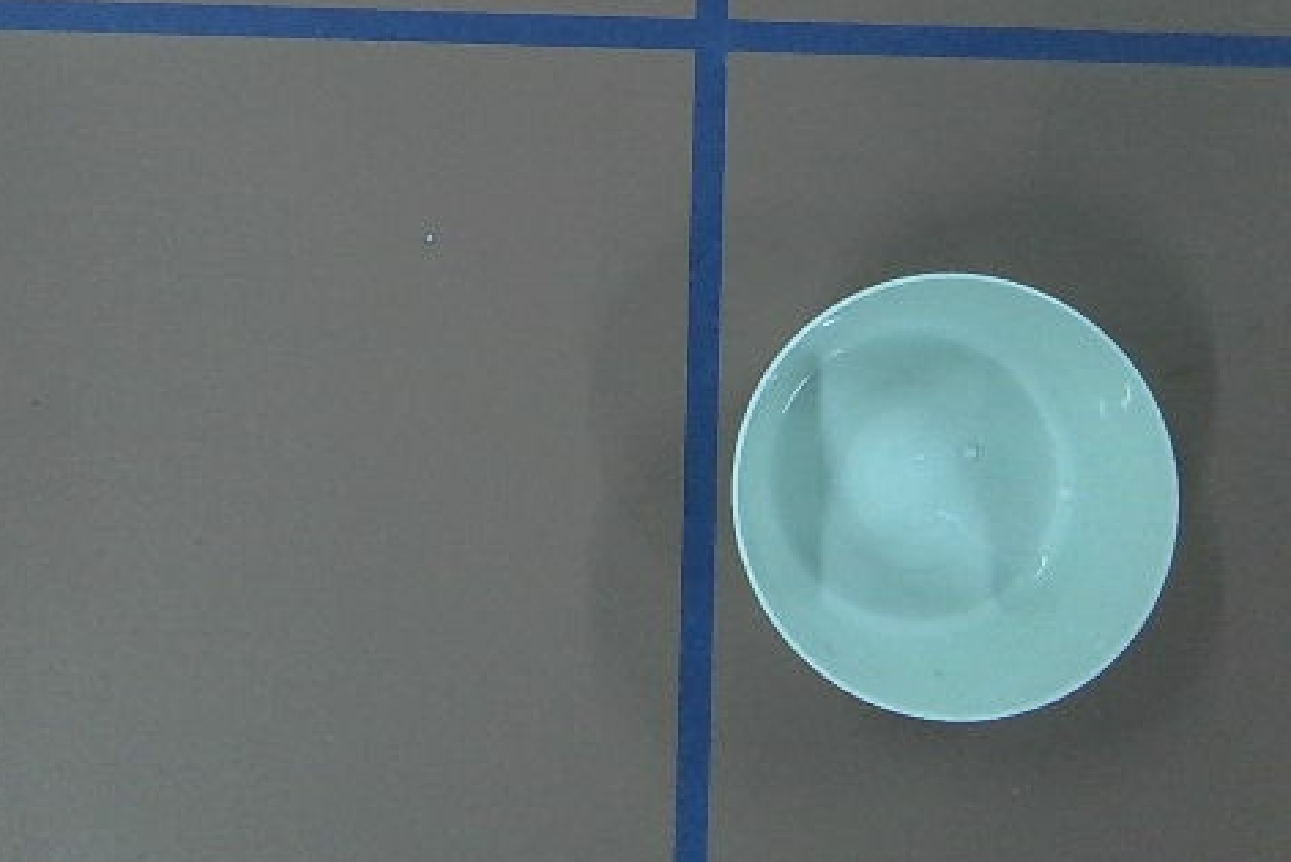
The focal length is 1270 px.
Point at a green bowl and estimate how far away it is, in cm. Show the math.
Pixel: (955, 477)
Edge pixels: (955, 275), (955, 721)
Apparent size = 721 - 275 = 446 px
Actual size ≈ 12.3 cm
Distance from the camera = focal length × actual size / apparent size = 1270 × 12.3 / 446 = 35.0 cm
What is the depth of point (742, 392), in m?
0.395
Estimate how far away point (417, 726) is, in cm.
38.9
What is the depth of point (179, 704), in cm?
39.1
